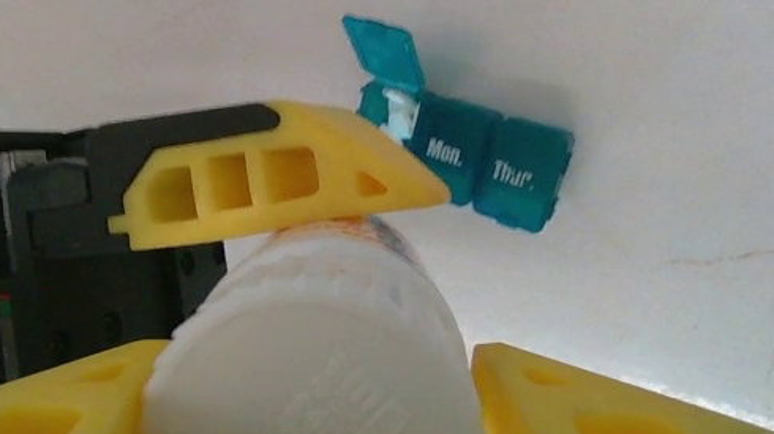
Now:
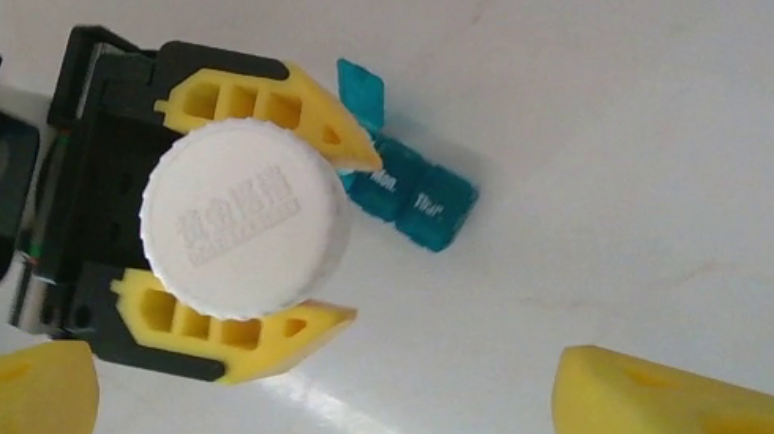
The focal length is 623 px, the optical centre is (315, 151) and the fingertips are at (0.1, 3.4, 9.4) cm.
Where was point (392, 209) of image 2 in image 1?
[464, 188]
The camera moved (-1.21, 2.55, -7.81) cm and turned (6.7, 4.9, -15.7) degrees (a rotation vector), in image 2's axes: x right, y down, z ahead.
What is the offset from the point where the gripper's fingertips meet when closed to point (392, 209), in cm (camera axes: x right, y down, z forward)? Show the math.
Same point in image 1: (464, 188)
Lens distortion: small
Corrected for the turn = (464, 188) rotated by (-6.7, -4.9, 15.7) degrees = (386, 292)
Disparity in y = 292 - 209 = 83 px
Pixels from centre = 292 - 151 = 141 px
Depth = (focal length * move down - pixels from centre * move ahead) / disparity = (623 * 2.55 - 141 * (-7.81)) / 83 = (1588.65 - (-1101.21)) / 83 = 2689.86 / 83 = 32.4 cm
Right of the camera = (x - centre x) * depth / focal length = (392 - 315) * 32.4 / 623 = 4.0 cm
Down from the camera = (y - centre y) * depth / focal length = (209 - 151) * 32.4 / 623 = 3.0 cm
From the fingertips = (right, down, depth) - fingertips = (4.0, 3.0, 32.4) - (0.1, 3.4, 9.4) = (3.9, -0.4, 23.0) cm
Between the fingers? no
